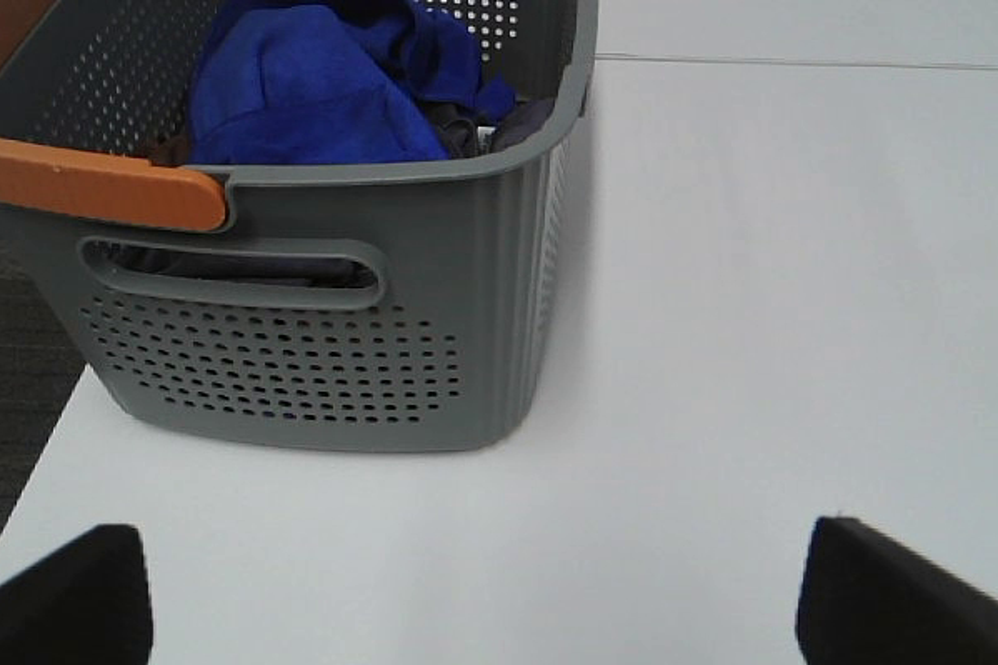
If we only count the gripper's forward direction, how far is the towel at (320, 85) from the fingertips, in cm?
43.4 cm.
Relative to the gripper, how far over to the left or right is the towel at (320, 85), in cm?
Left 8.8 cm.
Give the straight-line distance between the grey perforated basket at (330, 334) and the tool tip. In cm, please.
24.0 cm.
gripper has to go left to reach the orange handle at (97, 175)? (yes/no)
Yes.
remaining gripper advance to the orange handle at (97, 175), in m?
0.189 m.
